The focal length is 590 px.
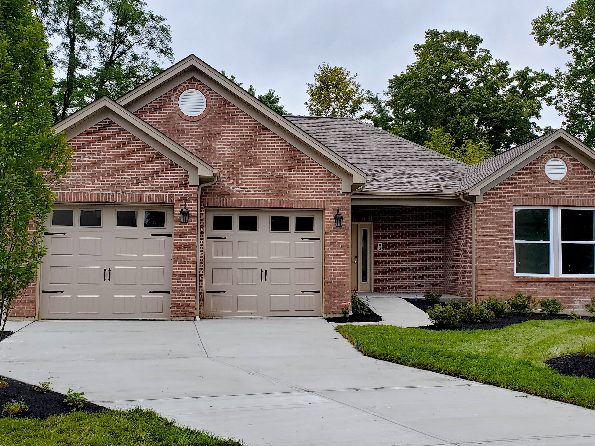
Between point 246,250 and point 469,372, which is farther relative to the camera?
point 246,250

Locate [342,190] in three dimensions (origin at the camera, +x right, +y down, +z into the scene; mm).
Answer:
(1012, -724, 13097)

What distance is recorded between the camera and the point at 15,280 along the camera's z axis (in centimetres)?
644

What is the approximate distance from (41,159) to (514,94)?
33.2 m

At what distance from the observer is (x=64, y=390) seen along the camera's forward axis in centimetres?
664

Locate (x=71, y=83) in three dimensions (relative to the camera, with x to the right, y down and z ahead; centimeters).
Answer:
(-1061, -655, 2796)

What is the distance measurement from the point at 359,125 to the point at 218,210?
359 inches

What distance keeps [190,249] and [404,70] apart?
28.7 metres

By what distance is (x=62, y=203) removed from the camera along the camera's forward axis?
12.0 metres

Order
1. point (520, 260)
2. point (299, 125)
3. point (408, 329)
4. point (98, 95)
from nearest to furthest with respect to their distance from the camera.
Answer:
point (408, 329) < point (520, 260) < point (299, 125) < point (98, 95)

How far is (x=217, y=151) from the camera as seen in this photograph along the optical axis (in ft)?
42.9

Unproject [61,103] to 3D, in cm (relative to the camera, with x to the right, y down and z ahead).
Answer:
(-1116, -568, 2824)

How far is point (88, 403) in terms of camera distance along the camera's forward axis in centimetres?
612

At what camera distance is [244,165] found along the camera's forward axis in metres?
13.0

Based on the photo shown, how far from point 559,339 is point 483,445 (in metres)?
5.76

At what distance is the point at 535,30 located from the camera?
3033cm

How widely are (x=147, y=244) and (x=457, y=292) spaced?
27.6 ft

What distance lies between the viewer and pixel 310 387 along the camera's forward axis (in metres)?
7.03

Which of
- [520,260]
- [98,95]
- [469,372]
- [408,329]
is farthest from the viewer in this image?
[98,95]

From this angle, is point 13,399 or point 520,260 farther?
point 520,260

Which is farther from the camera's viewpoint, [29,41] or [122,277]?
[122,277]

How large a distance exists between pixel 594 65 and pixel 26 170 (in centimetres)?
2832

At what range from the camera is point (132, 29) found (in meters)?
30.0
